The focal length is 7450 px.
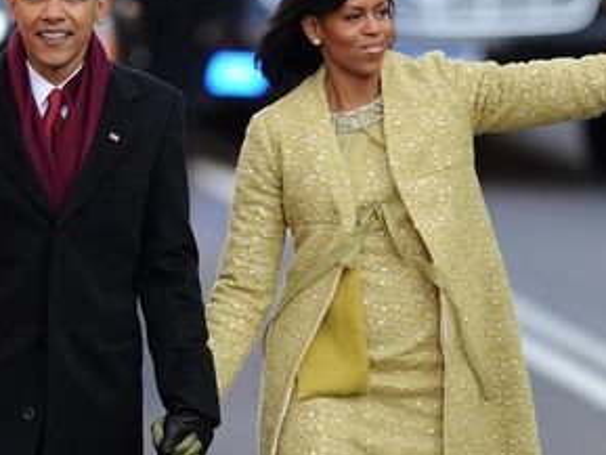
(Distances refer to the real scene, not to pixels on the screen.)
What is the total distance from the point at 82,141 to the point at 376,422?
98 centimetres

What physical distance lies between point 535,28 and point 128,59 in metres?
8.53

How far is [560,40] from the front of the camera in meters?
33.7

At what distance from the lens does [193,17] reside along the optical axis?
1260 inches

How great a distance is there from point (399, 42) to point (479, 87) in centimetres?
1854

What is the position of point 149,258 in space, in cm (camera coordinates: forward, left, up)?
(1331, 27, -6)

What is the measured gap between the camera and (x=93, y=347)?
13238 mm

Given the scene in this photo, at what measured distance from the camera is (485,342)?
13917 millimetres

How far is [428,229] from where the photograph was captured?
1371 centimetres

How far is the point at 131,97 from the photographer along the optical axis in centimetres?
1326

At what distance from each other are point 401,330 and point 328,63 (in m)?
0.52

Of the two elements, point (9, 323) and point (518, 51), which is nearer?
point (9, 323)

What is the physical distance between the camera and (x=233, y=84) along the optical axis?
1294 inches

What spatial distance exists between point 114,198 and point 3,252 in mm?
218

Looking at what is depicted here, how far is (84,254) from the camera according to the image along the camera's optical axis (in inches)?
518

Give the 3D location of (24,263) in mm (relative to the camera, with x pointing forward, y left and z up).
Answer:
(13121, 491, -63)

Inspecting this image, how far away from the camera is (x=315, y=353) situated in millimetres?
13851

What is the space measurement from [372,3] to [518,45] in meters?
19.8

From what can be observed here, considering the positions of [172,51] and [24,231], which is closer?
[24,231]

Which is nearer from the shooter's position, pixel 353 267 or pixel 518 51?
pixel 353 267

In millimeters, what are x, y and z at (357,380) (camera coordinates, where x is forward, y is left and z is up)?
(13774, -101, -283)
